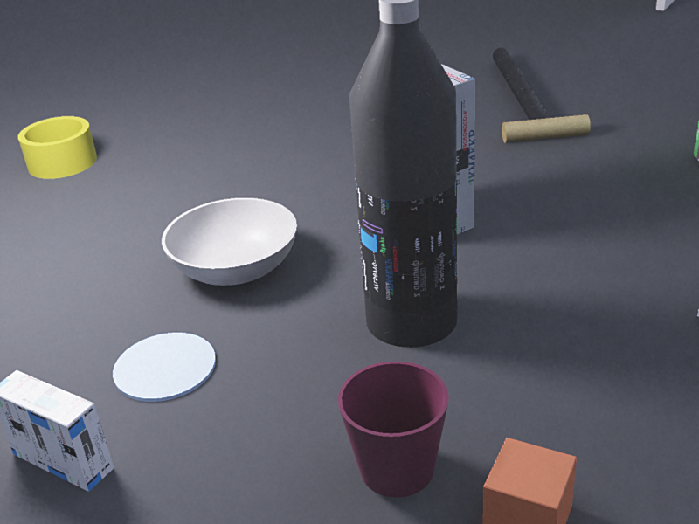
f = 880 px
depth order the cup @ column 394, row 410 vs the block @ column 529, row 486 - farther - The cup.
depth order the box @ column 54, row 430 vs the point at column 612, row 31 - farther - The point at column 612, row 31.
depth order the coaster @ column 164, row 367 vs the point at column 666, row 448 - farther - The coaster @ column 164, row 367.
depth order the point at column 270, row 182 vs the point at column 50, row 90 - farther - The point at column 50, row 90.
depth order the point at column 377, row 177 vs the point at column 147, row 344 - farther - The point at column 147, row 344.
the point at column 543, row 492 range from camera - 0.59 metres.
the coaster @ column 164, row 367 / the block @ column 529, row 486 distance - 0.36 metres.
